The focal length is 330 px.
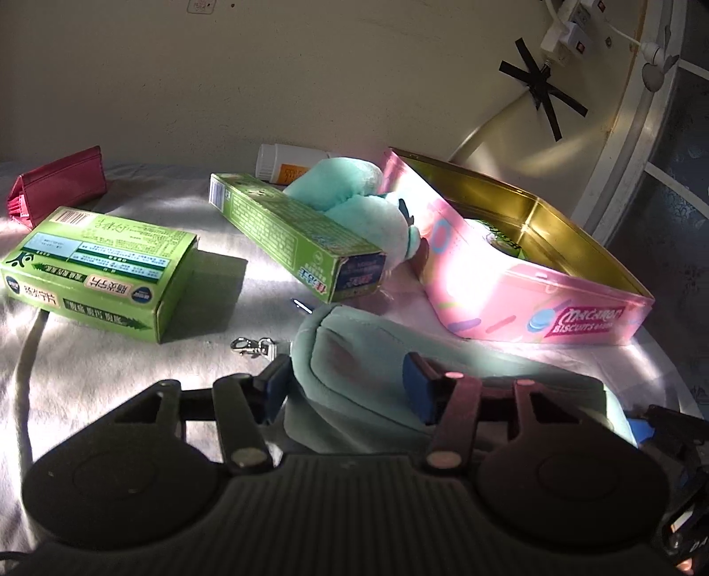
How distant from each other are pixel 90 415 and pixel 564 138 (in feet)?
2.334

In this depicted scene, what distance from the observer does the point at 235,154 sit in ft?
1.285

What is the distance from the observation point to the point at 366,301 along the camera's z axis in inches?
9.27

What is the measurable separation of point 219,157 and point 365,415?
1.265 ft

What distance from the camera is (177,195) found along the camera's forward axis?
0.297 meters

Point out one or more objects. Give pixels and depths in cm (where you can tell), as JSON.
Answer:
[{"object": "wide green box", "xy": [102, 262], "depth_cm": 15.1}, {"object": "open pink Macaron biscuit tin", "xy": [488, 284], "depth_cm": 20.5}, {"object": "white bottle", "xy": [284, 162], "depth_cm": 36.4}, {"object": "pale teal zip pouch", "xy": [368, 355], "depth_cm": 14.4}, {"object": "red wallet", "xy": [58, 186]}, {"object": "teal plush toy", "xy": [359, 200], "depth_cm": 23.7}]

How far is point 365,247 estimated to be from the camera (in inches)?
7.64

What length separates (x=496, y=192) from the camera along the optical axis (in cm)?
49.0

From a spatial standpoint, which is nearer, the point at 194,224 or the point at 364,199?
the point at 364,199

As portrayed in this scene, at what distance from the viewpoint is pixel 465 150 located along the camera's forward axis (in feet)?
1.499

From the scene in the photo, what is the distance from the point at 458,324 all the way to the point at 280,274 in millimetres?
133

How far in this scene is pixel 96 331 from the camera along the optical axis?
146mm

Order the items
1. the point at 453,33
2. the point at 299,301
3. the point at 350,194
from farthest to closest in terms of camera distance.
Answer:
the point at 453,33, the point at 350,194, the point at 299,301

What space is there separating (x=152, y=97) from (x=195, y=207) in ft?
0.621

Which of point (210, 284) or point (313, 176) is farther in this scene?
point (313, 176)

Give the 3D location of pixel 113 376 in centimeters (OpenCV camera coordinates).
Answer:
(-11.6, 4.6, 13.0)

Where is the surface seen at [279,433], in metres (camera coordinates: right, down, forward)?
(-0.028, 0.064, 0.131)

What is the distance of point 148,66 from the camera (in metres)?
0.283
